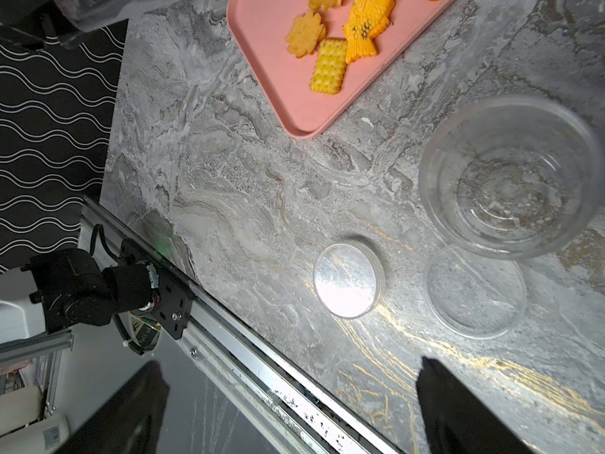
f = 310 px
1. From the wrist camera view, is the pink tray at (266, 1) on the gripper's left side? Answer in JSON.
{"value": true}
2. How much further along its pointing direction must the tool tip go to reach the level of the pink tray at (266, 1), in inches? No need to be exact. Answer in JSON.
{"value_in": 14}
